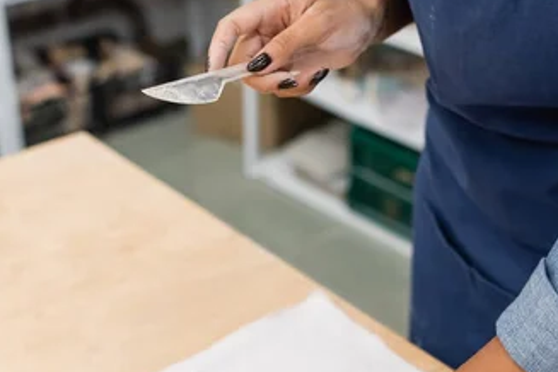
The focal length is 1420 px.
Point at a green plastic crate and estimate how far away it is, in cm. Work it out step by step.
Pixel: (383, 181)
Opposite edges: (364, 130), (401, 236)
Size in the image = √((401 - 364)² + (236 - 130)²) = 112 px
True size ≈ 19.9 cm
Distance from the camera = focal length · true size / size in the image = 1420 · 19.9 / 112 = 252.3 cm
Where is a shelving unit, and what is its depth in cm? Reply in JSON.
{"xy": [333, 87], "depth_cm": 255.3}
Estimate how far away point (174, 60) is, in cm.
302.2
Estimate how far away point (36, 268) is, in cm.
160.8
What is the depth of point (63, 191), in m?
1.71
